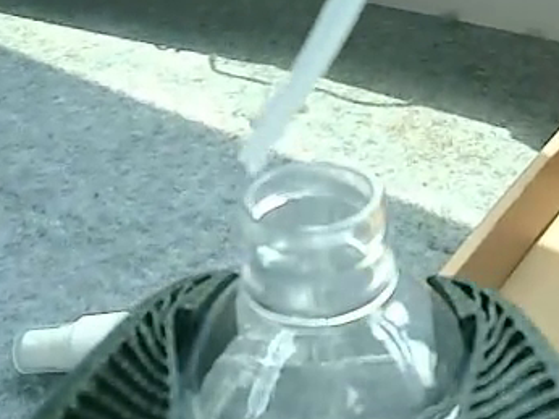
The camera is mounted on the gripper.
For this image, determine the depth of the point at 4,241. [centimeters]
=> 35.7 cm.
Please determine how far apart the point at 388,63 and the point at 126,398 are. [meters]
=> 0.388 m.
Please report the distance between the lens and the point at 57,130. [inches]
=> 16.9 in.
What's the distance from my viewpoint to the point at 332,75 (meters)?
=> 0.450 m.
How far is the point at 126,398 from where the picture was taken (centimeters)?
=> 9.5 cm.
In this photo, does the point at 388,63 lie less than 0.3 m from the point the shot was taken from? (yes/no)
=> No.
